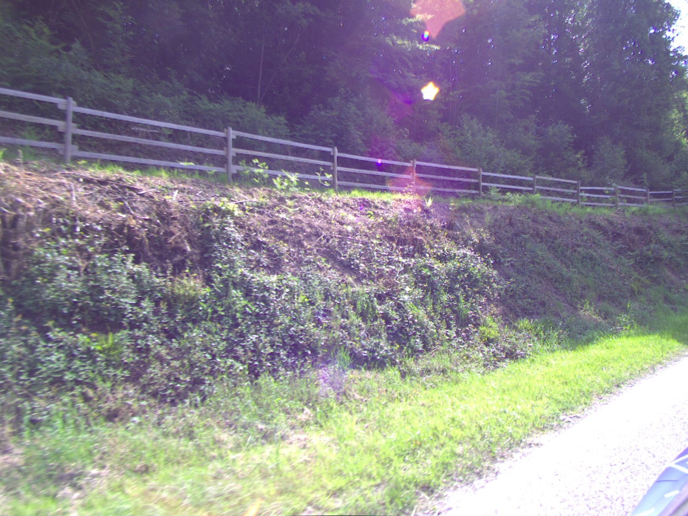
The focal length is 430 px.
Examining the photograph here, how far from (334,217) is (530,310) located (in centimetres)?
465

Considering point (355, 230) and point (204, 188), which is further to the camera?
point (355, 230)

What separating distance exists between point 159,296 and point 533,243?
31.4ft

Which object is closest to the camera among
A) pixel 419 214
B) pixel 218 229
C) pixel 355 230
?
pixel 218 229

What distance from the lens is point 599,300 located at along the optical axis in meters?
10.9

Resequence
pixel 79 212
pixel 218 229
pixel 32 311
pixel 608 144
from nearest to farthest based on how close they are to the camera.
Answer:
pixel 32 311, pixel 79 212, pixel 218 229, pixel 608 144

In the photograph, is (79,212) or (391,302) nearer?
(79,212)

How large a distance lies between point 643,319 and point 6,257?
12.3 m

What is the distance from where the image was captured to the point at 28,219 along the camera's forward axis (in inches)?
182

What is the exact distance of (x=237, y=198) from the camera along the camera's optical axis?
713 cm

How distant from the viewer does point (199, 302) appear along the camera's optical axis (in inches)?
211

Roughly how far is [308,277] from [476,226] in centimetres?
540

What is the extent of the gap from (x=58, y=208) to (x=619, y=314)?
1134cm

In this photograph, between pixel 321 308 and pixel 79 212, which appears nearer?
pixel 79 212

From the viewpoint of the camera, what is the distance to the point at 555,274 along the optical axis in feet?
35.2

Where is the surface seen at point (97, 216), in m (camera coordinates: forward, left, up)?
(5.38, 3.12, 0.50)

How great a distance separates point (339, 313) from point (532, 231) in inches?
304

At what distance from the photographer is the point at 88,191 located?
567 cm

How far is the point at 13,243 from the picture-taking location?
14.8ft

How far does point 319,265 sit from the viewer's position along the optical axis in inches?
281

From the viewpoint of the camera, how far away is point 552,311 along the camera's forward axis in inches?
368

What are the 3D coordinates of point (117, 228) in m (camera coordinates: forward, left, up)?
(5.39, 2.88, 0.37)

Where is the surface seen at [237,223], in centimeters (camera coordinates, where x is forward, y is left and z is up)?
(667, 167, 53)
